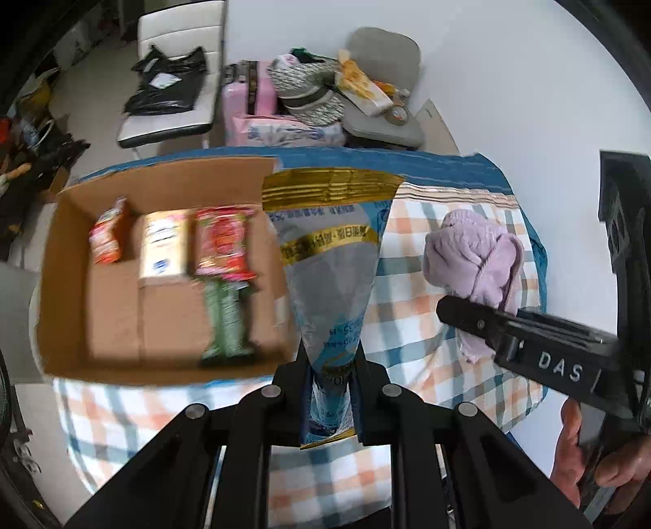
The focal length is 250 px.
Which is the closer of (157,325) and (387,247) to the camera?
(157,325)

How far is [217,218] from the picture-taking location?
0.31 meters

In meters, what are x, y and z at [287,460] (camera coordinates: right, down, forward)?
(-0.057, 0.256, 0.278)

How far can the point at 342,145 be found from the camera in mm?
1044

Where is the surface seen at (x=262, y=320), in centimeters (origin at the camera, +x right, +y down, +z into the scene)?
(-8.8, 5.8, 32.5)

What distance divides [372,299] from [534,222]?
2.069 ft

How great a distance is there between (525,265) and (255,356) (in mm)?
650

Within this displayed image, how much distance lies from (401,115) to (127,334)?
121.9 centimetres

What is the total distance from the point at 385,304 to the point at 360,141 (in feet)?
2.90

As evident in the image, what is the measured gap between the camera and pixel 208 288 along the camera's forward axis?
0.27 m

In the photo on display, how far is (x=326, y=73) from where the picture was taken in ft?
2.63

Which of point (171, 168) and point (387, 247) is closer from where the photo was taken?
point (171, 168)

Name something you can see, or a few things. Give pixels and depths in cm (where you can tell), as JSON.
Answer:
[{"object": "pink suitcase", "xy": [244, 90], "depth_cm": 74.7}, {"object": "open cardboard box", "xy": [61, 293]}, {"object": "black bag", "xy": [171, 90], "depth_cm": 64.8}]

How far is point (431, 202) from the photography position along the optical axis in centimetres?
46.6

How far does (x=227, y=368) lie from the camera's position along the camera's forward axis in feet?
0.88

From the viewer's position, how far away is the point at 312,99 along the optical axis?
818 mm

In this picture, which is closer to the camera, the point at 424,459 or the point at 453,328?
the point at 424,459

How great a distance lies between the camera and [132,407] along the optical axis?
232 millimetres
